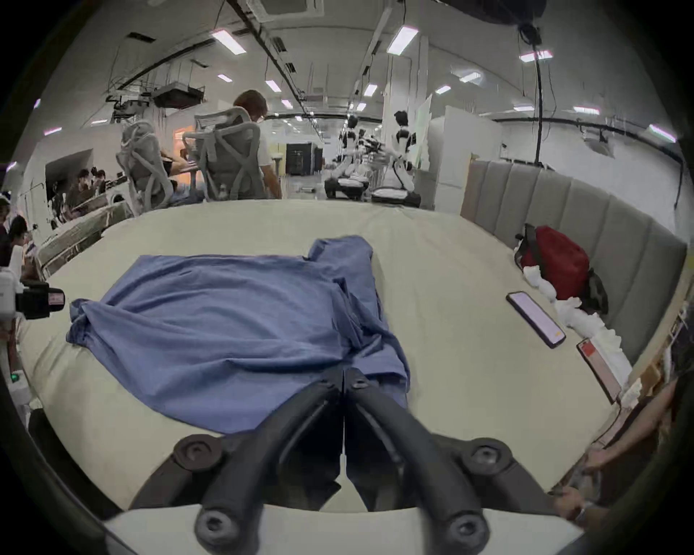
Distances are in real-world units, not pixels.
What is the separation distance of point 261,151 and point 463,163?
2.788 metres

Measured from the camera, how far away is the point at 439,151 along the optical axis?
2472mm

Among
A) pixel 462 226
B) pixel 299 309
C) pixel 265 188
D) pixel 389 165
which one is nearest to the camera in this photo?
pixel 299 309

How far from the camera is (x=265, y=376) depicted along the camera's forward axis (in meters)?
0.180

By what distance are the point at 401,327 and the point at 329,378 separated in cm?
20.4

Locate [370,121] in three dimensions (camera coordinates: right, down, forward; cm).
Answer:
(83.8, -567.9, 605.9)

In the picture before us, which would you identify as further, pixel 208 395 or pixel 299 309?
pixel 299 309

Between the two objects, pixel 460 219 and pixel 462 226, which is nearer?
pixel 462 226

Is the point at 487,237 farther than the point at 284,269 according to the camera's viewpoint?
Yes

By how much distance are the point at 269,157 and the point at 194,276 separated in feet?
3.291

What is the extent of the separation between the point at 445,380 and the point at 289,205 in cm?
85.6

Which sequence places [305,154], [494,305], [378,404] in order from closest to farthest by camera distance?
[378,404] → [494,305] → [305,154]

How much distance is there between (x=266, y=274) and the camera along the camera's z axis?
1.146ft

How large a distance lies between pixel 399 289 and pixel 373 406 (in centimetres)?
29.9

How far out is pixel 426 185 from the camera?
3.038 metres

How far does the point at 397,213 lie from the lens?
34.38 inches

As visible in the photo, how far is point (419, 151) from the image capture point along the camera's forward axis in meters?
2.835

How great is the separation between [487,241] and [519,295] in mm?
390

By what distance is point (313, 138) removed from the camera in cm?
639.2

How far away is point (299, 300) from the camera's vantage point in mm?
298

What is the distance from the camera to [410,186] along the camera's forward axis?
2.722 metres

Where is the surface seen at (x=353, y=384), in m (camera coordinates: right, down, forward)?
(0.003, 0.049, 0.086)

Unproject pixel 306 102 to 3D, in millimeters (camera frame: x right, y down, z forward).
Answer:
(-1519, -6496, 5728)
